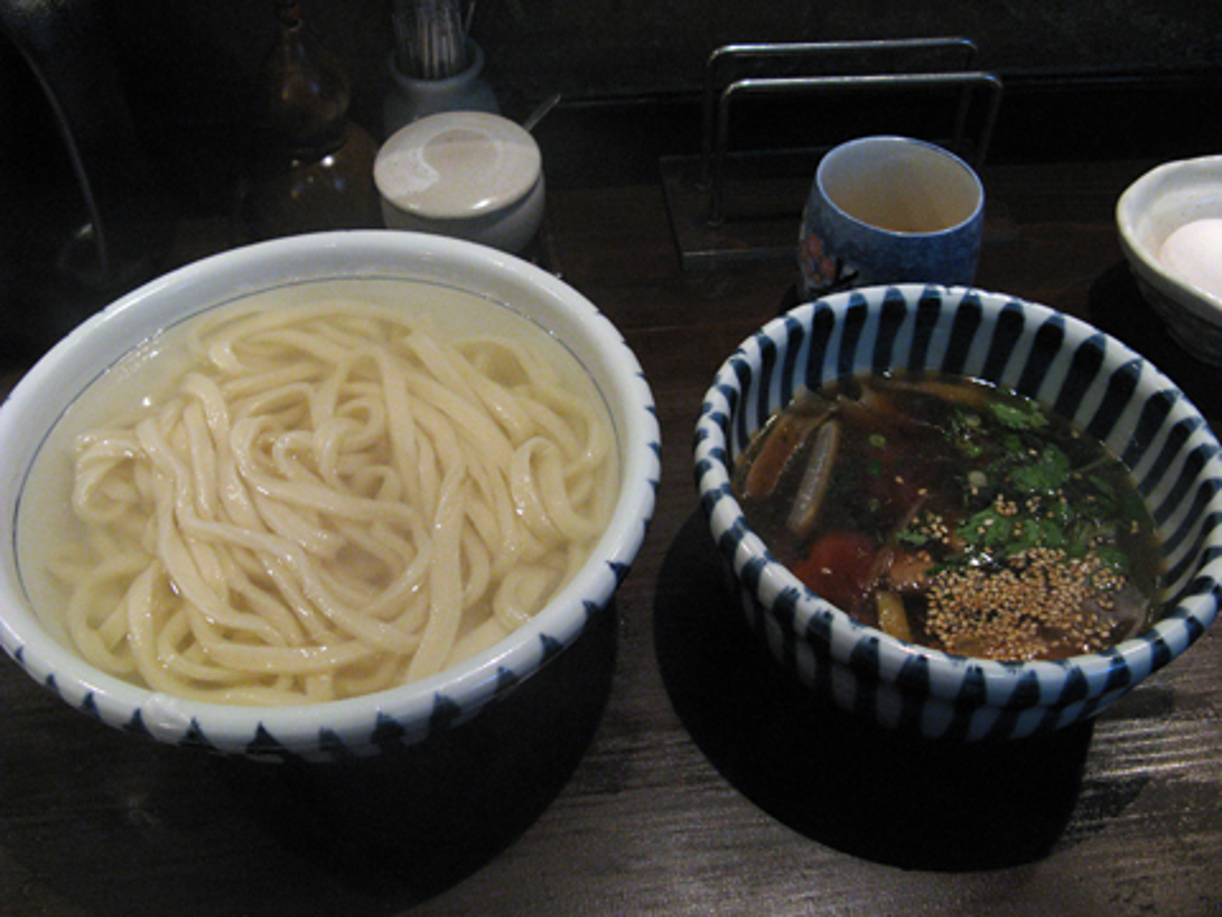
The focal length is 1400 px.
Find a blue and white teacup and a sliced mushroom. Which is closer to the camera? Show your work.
Blue and white teacup: at (889, 217), depth ≈ 60.1 cm
Sliced mushroom: at (815, 480), depth ≈ 49.2 cm
Compare the depths: 49.2 < 60.1
Answer: sliced mushroom
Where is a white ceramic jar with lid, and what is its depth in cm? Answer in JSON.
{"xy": [464, 179], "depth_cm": 60.2}
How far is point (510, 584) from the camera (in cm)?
45.1
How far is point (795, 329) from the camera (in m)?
0.491
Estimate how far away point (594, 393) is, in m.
0.476
